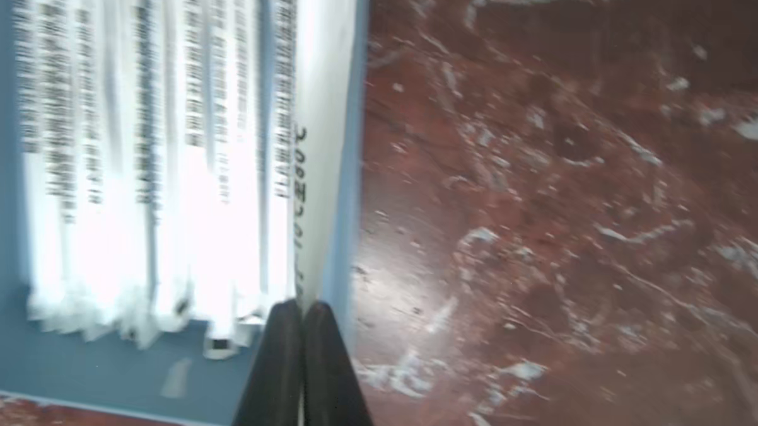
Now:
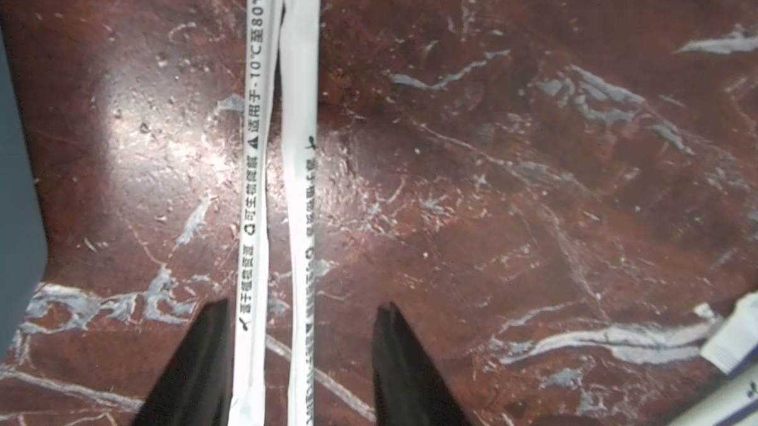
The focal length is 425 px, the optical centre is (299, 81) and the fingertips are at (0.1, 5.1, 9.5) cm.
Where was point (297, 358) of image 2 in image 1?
out of view
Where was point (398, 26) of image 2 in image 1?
[606, 194]
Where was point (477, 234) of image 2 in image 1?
[666, 362]
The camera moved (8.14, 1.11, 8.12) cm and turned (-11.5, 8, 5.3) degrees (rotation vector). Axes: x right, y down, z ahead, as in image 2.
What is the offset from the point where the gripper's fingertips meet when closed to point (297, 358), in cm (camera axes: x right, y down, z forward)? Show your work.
Same point in image 1: out of view, so can't triangulate
Depth by eye ≈ 16.1 cm
Right of the camera ≈ -0.1 cm
Down from the camera ≈ 9.8 cm
Offset = (right, down, depth) − fingertips = (-0.1, 9.8, 16.1) − (0.1, 5.1, 9.5) = (-0.2, 4.7, 6.6) cm
If I closed now, would that point be between the fingertips? no
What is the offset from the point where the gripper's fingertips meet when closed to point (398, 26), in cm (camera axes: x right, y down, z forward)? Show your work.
Same point in image 1: (606, 194)
Lens distortion: small
Without the rotation = (606, 194) rotated by (11.5, -8, -5.3) degrees = (522, 78)
Parallax in x = 522 − 398 = 124 px
Pixels from centre = 522 − 299 = 223 px
Depth = (focal length × move right − pixels from centre × move ahead) / parallax = (425 × 8.14 − 223 × 8.12) / 124 = (3459.5 − 1810.76) / 124 = 1648.74 / 124 = 13.3 cm
Right of the camera = (x − centre x) × depth / focal length = (398 − 299) × 13.3 / 425 = 3.1 cm
Down from the camera = (y − centre y) × depth / focal length = (26 − 81) × 13.3 / 425 = -1.7 cm
Offset = (right, down, depth) − fingertips = (3.1, -1.7, 13.3) − (0.1, 5.1, 9.5) = (3.0, -6.8, 3.8) cm
If I closed now, would that point be between the fingertips? no
